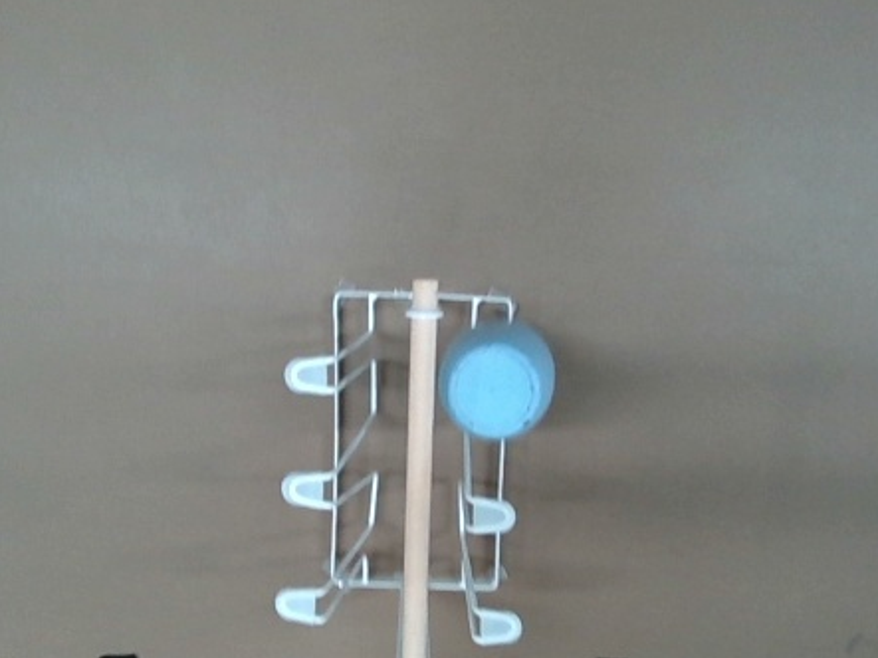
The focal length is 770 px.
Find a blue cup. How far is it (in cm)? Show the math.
Pixel: (494, 379)
Edge pixels: (497, 322), (497, 440)
Apparent span = 440 − 322 = 118 px
Real span ≈ 7.0 cm
Depth = focal length × real span ÷ apparent span = 770 × 7.0 ÷ 118 = 45.7 cm
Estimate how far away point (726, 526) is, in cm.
60.7
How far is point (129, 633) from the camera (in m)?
0.63
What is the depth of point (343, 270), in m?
0.58
